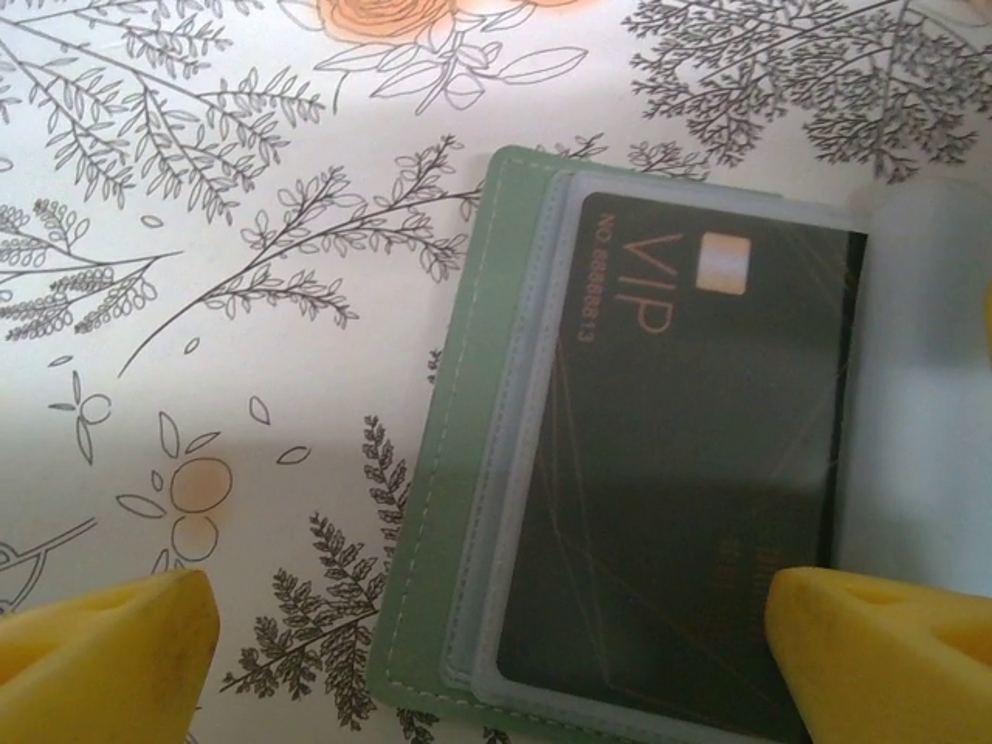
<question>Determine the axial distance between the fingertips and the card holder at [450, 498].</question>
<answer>Roughly 1.6 centimetres.</answer>
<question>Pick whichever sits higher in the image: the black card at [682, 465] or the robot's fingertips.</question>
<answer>The black card at [682, 465].</answer>
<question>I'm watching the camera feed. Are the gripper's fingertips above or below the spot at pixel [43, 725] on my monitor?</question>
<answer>Above.</answer>
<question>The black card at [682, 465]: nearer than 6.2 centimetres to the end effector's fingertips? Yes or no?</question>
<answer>Yes.</answer>
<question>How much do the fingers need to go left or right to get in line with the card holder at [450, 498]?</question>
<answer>Left 1.1 centimetres.</answer>
